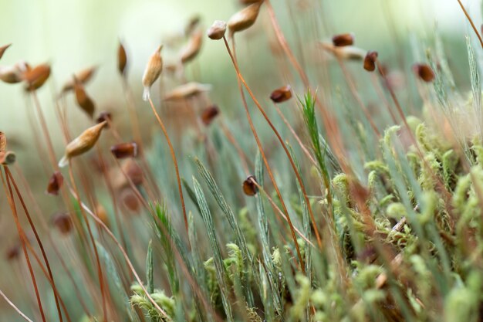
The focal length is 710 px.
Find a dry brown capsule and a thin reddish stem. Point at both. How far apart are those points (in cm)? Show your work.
Dry brown capsule: at (152, 72), depth ~ 9.0 cm
Thin reddish stem: at (262, 152), depth ~ 8.4 cm
Offset in the image plane ~ 1.7 cm
Depth offset = 9.0 - 8.4 = 0.6 cm
Distance = sqrt(offset in the image plane**2 + depth offset**2) = sqrt(1.7**2 + 0.6**2) = 1.8 cm
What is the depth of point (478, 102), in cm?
8.1
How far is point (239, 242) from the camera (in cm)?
7.9
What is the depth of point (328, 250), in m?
0.076
